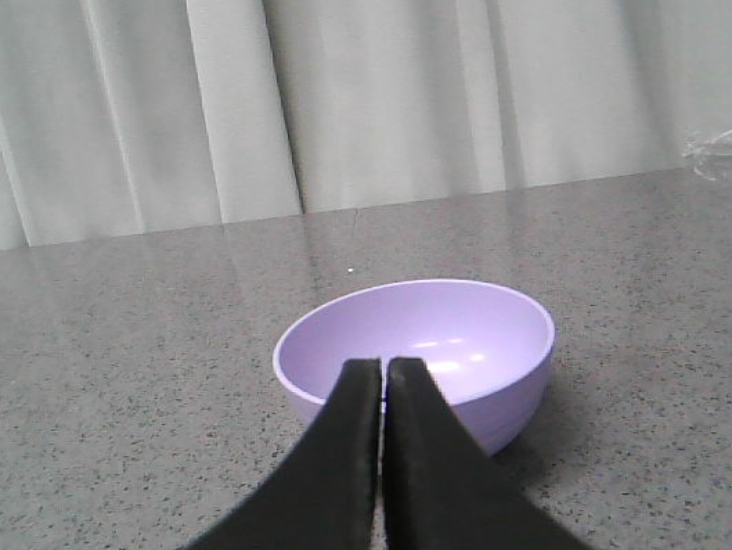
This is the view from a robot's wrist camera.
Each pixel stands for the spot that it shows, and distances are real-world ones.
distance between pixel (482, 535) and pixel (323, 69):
73cm
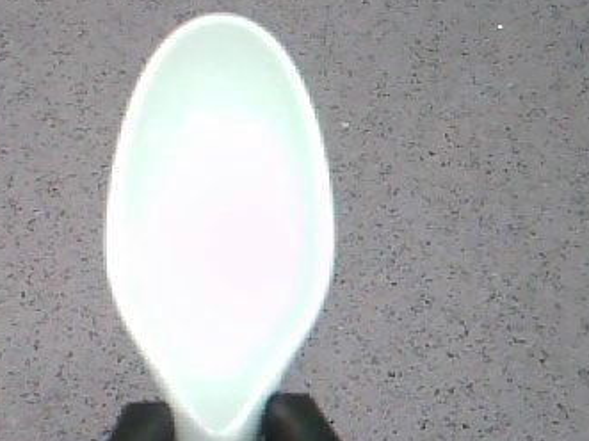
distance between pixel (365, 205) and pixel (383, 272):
4cm
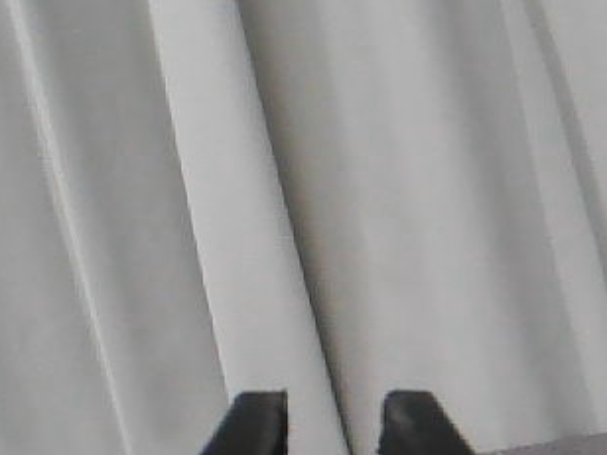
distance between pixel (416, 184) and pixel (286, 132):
12cm
